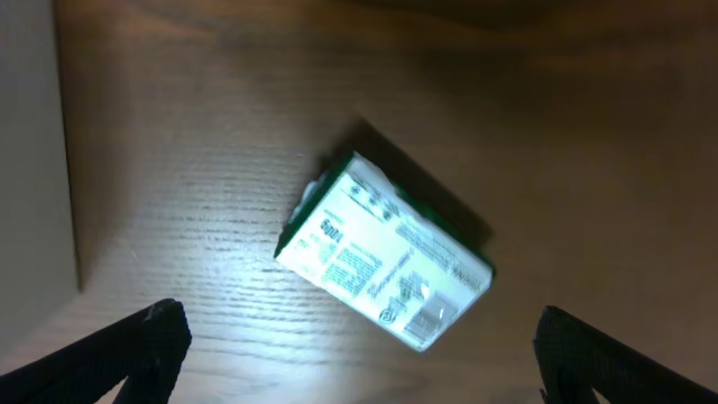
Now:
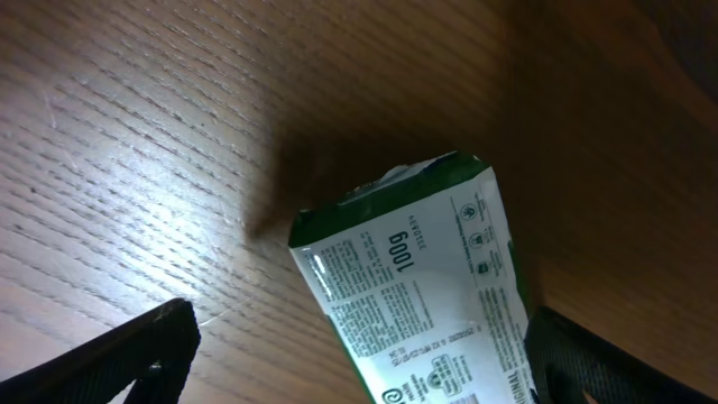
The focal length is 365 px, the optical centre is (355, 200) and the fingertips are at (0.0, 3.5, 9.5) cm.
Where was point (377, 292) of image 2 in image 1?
[334, 260]
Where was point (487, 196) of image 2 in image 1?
[361, 175]
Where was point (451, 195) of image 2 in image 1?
[338, 187]
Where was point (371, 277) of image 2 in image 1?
[325, 253]
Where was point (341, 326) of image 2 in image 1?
[328, 289]
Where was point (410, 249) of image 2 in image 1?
[335, 227]
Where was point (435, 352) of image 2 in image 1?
[394, 279]
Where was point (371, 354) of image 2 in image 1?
[355, 297]
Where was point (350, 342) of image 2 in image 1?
[339, 296]
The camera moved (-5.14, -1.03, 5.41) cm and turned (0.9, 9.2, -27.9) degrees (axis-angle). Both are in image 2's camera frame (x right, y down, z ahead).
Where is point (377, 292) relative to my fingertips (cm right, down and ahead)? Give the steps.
In image 1: (334, 260)
Lens distortion: small
Without the rotation = (334, 260) rotated by (-0.9, -9.2, 27.9) degrees = (248, 236)
Shift in x = 248 - 377 = -129 px
Pixels from centre = 248 - 355 = -107 px
Depth = (focal length · move right - pixels from centre · move ahead) / shift = (365 · (-5.14) - (-107) · 5.41) / (-129) = (-1876.1 - (-578.87)) / (-129) = -1297.23 / (-129) = 10.1 cm
Right of the camera = (x - centre x) · depth / focal length = (377 - 355) · 10.1 / 365 = 0.6 cm
Down from the camera = (y - centre y) · depth / focal length = (292 - 200) · 10.1 / 365 = 2.5 cm
Offset = (right, down, depth) - fingertips = (0.6, 2.5, 10.1) - (0.0, 3.5, 9.5) = (0.6, -1.0, 0.6) cm
Between the fingers? maybe
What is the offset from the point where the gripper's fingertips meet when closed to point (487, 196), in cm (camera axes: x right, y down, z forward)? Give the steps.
In image 1: (361, 175)
Lens distortion: small
Without the rotation = (361, 175) rotated by (-0.9, -9.2, 27.9) degrees = (314, 172)
Shift in x = 314 - 487 = -173 px
Pixels from centre = 314 - 355 = -41 px
Depth = (focal length · move right - pixels from centre · move ahead) / shift = (365 · (-5.14) - (-41) · 5.41) / (-173) = (-1876.1 - (-221.81)) / (-173) = -1654.29 / (-173) = 9.6 cm
Right of the camera = (x - centre x) · depth / focal length = (487 - 355) · 9.6 / 365 = 3.5 cm
Down from the camera = (y - centre y) · depth / focal length = (196 - 200) · 9.6 / 365 = -0.1 cm
Offset = (right, down, depth) - fingertips = (3.5, -0.1, 9.6) - (0.0, 3.5, 9.5) = (3.5, -3.6, 0.1) cm
Between the fingers? no
